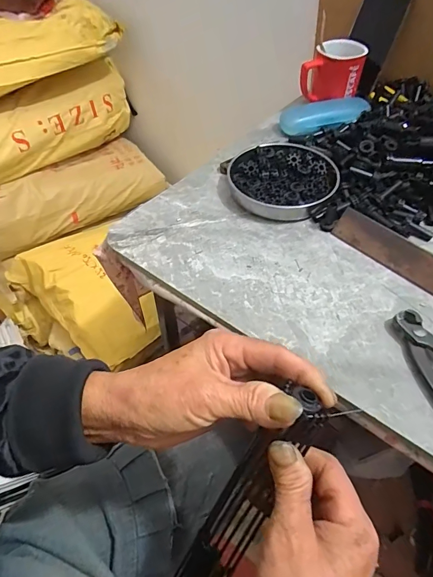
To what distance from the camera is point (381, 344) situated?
1.217 ft

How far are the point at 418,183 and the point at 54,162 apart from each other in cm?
97.0

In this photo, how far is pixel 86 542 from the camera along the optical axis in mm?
390

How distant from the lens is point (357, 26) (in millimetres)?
713

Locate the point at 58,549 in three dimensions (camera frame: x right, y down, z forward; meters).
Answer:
(-0.153, 0.254, 0.374)

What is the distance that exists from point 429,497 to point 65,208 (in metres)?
1.253

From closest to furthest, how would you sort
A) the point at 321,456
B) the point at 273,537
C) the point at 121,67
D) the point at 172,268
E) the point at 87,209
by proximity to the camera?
the point at 273,537 → the point at 321,456 → the point at 172,268 → the point at 87,209 → the point at 121,67

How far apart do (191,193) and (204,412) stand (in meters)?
0.361

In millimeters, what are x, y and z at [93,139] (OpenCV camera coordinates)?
(-378, -457, 1181)

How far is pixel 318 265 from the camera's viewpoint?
43.7 cm

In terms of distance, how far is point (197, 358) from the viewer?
0.244 m

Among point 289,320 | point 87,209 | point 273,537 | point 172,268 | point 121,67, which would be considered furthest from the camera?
point 121,67

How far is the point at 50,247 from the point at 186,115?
74.3 centimetres

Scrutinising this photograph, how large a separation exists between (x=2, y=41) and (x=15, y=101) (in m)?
0.139

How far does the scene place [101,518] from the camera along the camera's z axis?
416 mm

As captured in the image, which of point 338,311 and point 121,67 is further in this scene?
point 121,67

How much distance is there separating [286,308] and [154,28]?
1230 millimetres

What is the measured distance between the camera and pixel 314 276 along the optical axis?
0.426 meters

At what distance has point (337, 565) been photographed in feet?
0.661

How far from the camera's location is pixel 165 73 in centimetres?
134.9

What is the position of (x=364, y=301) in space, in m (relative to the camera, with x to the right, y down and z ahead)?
(0.155, 0.014, 0.404)

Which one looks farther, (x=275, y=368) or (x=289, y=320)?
(x=289, y=320)

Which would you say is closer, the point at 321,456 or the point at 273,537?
the point at 273,537
